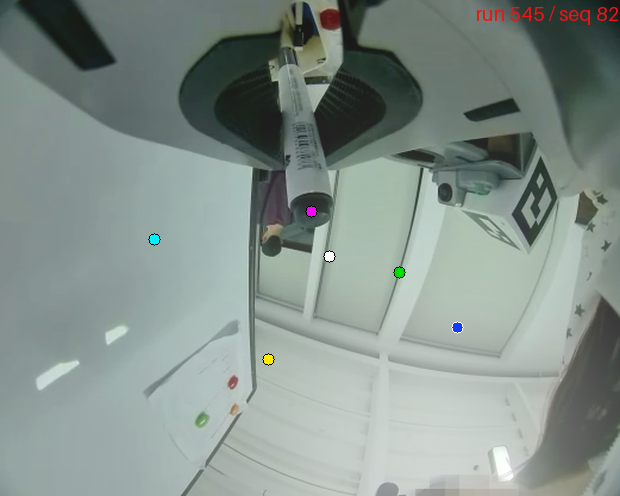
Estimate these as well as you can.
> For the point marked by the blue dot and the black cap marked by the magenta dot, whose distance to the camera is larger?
The point marked by the blue dot.
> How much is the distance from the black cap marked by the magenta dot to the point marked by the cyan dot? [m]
About 0.15 m.
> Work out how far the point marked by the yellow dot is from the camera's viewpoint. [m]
About 1.53 m.
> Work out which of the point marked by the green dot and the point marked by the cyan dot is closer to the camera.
The point marked by the cyan dot.
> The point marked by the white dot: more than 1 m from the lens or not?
Yes.
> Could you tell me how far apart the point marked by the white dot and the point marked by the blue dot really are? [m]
About 1.53 m.
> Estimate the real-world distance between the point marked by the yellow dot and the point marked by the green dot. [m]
About 1.50 m.
